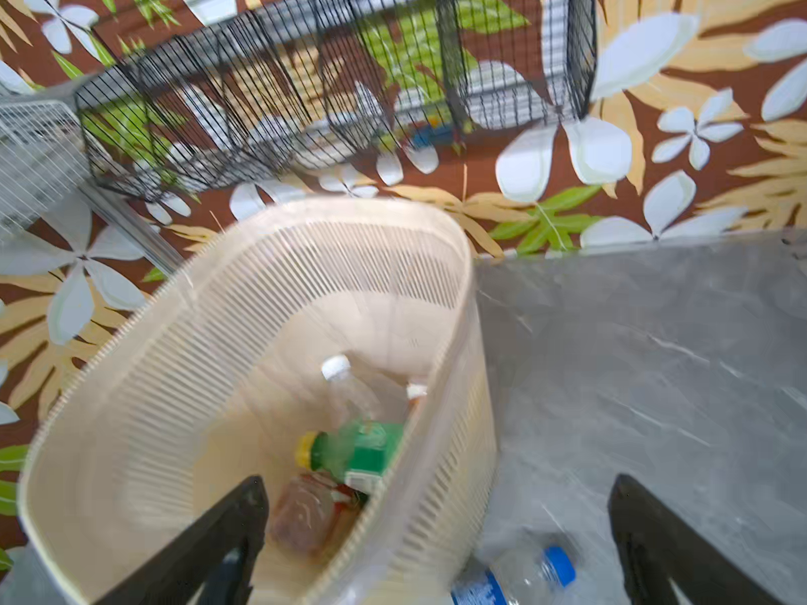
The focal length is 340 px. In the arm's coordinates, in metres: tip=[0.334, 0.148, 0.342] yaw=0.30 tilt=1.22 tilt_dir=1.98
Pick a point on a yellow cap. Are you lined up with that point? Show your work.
Yellow cap: pixel (306, 450)
Where the gripper would land if lowered vertically: (528, 589)
Error right in the picture ≈ -0.192 m
Error up in the picture ≈ 0.101 m
Picture right, in the arm's axes = (cos(yaw), sin(yaw)) = (cos(0.30), sin(0.30)) = (0.955, 0.296)
Picture up, in the arm's axes = (-sin(yaw), cos(yaw)) = (-0.296, 0.955)
Move = error right × picture right + error up × picture up = -0.192 × (0.955, 0.296) + 0.101 × (-0.296, 0.955) = (-0.213, 0.040) m
New position = tip + move = (0.334, 0.148) + (-0.213, 0.040) = (0.121, 0.188) m
Length of the move = √((-0.213)² + 0.040²) = 0.217 m
Lined up (within 0.02 m)? 0.217 ≥ 0.02, so no
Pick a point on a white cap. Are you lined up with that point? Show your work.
White cap: pixel (336, 367)
Where the gripper would land if lowered vertically: (528, 589)
Error right in the picture ≈ -0.177 m
Error up in the picture ≈ 0.190 m
Picture right, in the arm's axes = (cos(yaw), sin(yaw)) = (cos(0.30), sin(0.30)) = (0.955, 0.296)
Picture up, in the arm's axes = (-sin(yaw), cos(yaw)) = (-0.296, 0.955)
Move = error right × picture right + error up × picture up = -0.177 × (0.955, 0.296) + 0.190 × (-0.296, 0.955) = (-0.225, 0.129) m
New position = tip + move = (0.334, 0.148) + (-0.225, 0.129) = (0.109, 0.277) m
Length of the move = √((-0.225)² + 0.129²) = 0.259 m
Lined up (within 0.02 m)? 0.259 ≥ 0.02, so no
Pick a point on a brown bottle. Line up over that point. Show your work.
Brown bottle: pixel (307, 516)
Where the gripper would land if lowered vertically: (528, 589)
Error right in the picture ≈ -0.186 m
Error up in the picture ≈ 0.049 m
Picture right, in the arm's axes = (cos(yaw), sin(yaw)) = (cos(0.30), sin(0.30)) = (0.955, 0.296)
Picture up, in the arm's axes = (-sin(yaw), cos(yaw)) = (-0.296, 0.955)
Move = error right × picture right + error up × picture up = -0.186 × (0.955, 0.296) + 0.049 × (-0.296, 0.955) = (-0.192, -0.008) m
New position = tip + move = (0.334, 0.148) + (-0.192, -0.008) = (0.142, 0.140) m
Length of the move = √((-0.192)² + (-0.008)²) = 0.192 m
Lined up to begin with (within 0.02 m)? 0.192 ≥ 0.02, so no
